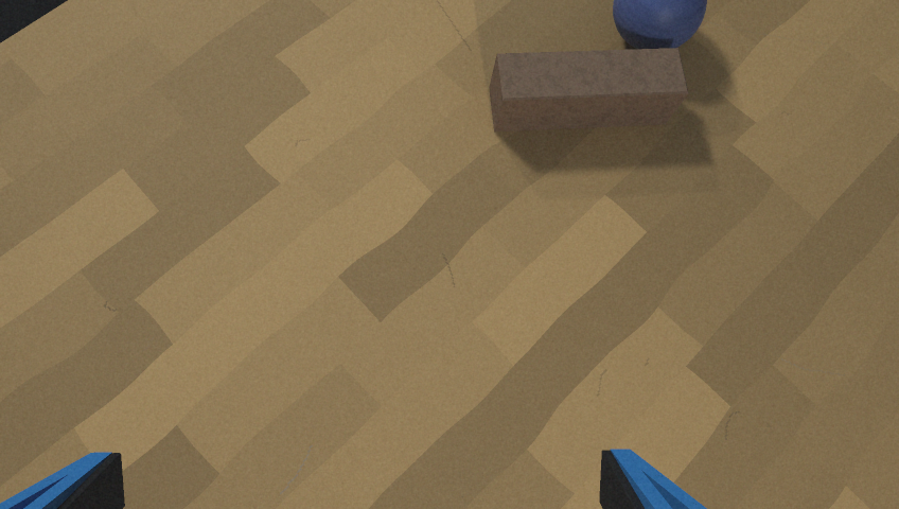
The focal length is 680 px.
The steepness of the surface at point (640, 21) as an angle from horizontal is 70 deg.
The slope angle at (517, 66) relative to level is 0 deg.
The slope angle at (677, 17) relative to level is 51 deg.
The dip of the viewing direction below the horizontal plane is 71 deg.
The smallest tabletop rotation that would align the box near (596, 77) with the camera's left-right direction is 5 deg.
